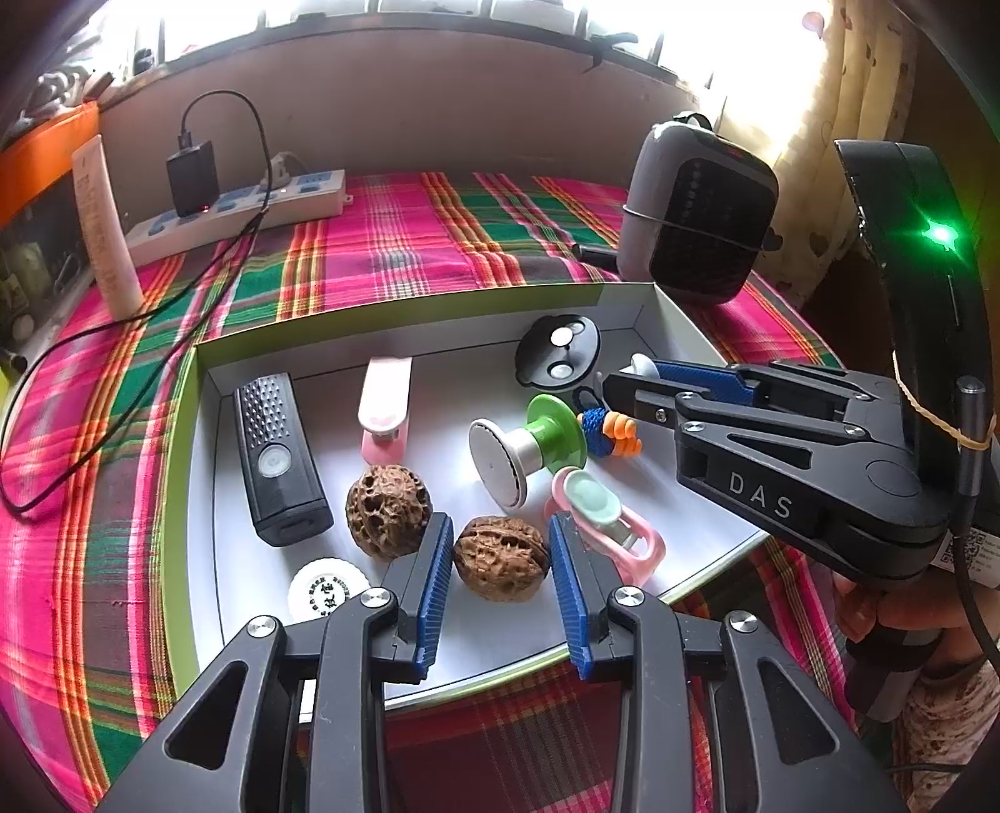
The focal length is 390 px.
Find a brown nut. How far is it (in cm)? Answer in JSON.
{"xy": [501, 557], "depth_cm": 10.6}
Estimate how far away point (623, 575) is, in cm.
11.6
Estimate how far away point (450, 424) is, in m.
0.162
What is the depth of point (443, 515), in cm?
11.4
